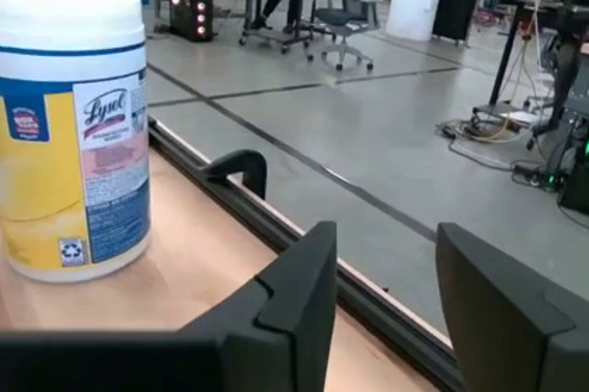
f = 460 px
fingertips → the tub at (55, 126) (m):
0.268
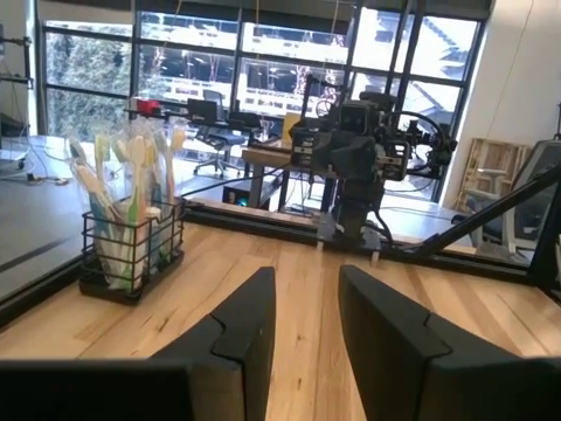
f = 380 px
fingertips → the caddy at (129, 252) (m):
0.384
